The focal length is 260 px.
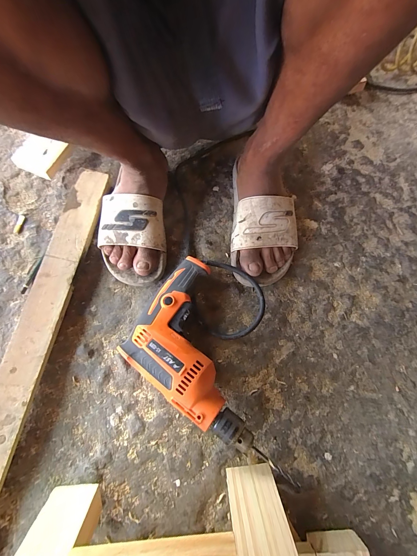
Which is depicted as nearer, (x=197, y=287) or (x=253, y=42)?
(x=253, y=42)

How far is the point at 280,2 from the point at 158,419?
44.8cm

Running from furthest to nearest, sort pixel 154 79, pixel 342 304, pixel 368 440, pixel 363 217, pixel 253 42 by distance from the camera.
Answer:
pixel 363 217
pixel 342 304
pixel 368 440
pixel 154 79
pixel 253 42

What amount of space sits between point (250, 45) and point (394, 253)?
392mm

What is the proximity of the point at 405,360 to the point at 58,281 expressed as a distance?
529mm

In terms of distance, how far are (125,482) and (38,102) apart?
41.1cm

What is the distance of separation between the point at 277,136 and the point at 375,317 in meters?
0.308

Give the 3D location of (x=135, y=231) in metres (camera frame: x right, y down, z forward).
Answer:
(-0.110, -0.070, 0.392)

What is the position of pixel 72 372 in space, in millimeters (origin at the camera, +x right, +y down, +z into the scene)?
(-195, 136, 373)

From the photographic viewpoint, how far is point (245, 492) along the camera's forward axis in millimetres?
284

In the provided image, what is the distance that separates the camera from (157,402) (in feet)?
1.183

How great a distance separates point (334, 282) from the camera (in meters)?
0.431

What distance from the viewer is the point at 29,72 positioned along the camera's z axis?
0.549 feet

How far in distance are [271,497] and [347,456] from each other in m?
0.134

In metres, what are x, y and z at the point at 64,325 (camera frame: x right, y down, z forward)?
(-0.218, 0.072, 0.393)

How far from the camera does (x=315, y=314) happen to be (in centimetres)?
40.9

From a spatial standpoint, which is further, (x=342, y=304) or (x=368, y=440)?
(x=342, y=304)

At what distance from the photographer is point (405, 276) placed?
431 mm

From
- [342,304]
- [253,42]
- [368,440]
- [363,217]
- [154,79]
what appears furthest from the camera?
[363,217]

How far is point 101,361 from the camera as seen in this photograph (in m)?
0.379

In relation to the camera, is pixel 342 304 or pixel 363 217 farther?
pixel 363 217

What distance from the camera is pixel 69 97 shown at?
0.208 meters

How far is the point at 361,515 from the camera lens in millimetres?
322
